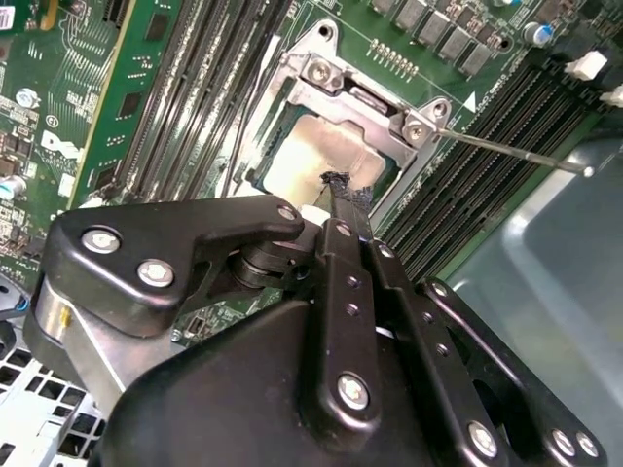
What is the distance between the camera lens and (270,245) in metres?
0.11

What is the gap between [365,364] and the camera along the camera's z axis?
0.07 m

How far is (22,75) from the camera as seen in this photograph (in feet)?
0.50

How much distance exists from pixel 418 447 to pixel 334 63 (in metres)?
0.13

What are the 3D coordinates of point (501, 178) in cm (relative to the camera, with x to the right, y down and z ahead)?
(8.7, -2.4, 17.5)

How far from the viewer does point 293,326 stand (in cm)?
8.0

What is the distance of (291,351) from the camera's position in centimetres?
7.3

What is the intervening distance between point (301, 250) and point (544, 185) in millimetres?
131

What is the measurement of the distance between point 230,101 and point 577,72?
0.13m

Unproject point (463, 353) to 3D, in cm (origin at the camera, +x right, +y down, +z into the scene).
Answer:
(4.3, 3.4, 10.6)

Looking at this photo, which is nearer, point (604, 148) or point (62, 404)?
point (604, 148)

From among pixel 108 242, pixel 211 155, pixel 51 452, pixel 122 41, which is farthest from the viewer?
pixel 51 452

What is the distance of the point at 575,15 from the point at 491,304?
11.9 centimetres

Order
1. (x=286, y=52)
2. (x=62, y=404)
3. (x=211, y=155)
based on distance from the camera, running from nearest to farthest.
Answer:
1. (x=286, y=52)
2. (x=211, y=155)
3. (x=62, y=404)

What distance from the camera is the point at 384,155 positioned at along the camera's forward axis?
0.16 metres

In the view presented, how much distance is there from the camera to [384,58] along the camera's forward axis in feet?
0.49

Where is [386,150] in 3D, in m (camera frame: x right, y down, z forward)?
(0.032, -0.034, 0.160)

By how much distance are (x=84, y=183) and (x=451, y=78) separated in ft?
0.49

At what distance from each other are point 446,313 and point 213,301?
0.07 meters

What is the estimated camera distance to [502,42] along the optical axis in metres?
0.15

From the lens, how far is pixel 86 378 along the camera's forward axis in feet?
0.23

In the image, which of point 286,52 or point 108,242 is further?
point 286,52
